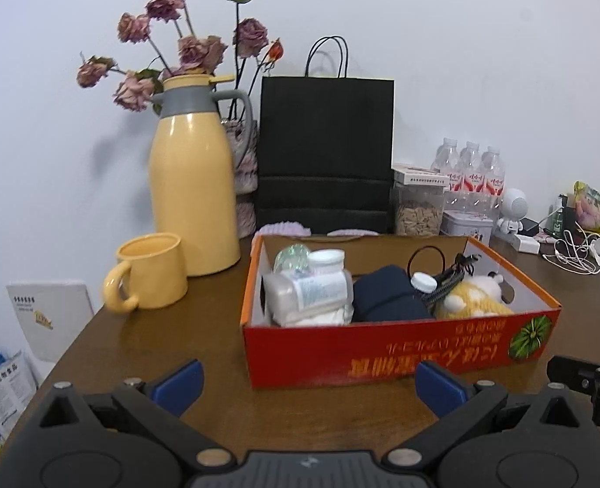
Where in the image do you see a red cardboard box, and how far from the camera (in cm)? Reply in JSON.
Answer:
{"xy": [397, 355], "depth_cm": 25.2}

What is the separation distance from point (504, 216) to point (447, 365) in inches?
23.49

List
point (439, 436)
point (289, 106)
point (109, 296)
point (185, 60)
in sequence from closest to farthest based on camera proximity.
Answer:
point (439, 436) → point (109, 296) → point (185, 60) → point (289, 106)

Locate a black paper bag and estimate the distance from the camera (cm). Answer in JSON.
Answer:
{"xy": [325, 154], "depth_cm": 59.1}

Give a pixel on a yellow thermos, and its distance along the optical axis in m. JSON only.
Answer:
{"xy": [194, 189], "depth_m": 0.448}

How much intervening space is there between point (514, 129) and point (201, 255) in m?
0.775

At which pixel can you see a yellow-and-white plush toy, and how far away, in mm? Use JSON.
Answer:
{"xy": [472, 300], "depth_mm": 301}

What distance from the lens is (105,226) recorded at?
742 mm

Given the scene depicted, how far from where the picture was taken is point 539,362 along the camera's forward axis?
272mm

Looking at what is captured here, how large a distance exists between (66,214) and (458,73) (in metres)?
1.056

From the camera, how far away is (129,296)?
1.276 feet

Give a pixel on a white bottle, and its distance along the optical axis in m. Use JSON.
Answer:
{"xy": [306, 291], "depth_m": 0.315}

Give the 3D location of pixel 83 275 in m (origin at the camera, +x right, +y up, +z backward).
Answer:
(-0.629, -0.071, -0.788)

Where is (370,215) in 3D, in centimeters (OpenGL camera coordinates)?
(13.5, 5.7, -61.9)

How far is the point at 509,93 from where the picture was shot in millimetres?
626

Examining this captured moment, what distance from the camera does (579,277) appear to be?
48.7 cm

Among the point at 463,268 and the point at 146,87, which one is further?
the point at 146,87

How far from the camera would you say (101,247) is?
0.761 m

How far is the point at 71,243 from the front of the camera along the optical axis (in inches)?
29.78

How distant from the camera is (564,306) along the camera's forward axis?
0.386 meters

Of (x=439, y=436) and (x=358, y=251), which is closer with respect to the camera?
(x=439, y=436)

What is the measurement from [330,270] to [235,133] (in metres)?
0.358
